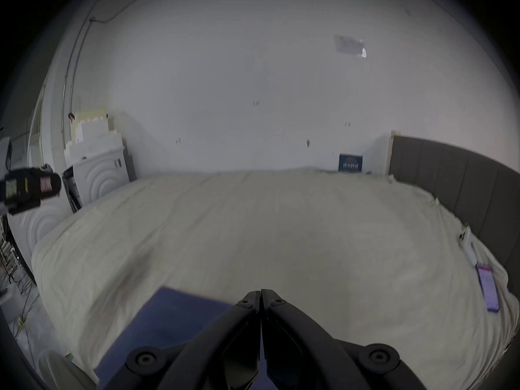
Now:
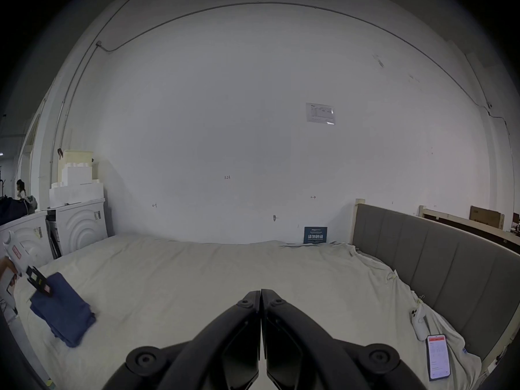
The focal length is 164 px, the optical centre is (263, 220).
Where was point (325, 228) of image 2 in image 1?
[360, 158]
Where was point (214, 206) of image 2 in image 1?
[243, 133]
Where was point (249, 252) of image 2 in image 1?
[283, 175]
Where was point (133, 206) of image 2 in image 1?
[154, 147]
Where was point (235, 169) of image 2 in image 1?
[264, 95]
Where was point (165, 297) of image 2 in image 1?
[196, 212]
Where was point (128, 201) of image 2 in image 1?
[149, 143]
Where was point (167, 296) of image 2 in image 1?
[199, 210]
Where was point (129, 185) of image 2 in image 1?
[149, 127]
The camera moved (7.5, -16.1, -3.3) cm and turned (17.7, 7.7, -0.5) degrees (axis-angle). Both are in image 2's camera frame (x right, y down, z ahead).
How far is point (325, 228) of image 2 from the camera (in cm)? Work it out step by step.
Match in image 1: (360, 158)
Lens distortion: too large to triangulate
Depth by eye ≈ 116.1 cm
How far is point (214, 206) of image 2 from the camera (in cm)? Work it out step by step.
Match in image 1: (243, 133)
Lens distortion: too large to triangulate
Depth by eye ≈ 114.9 cm
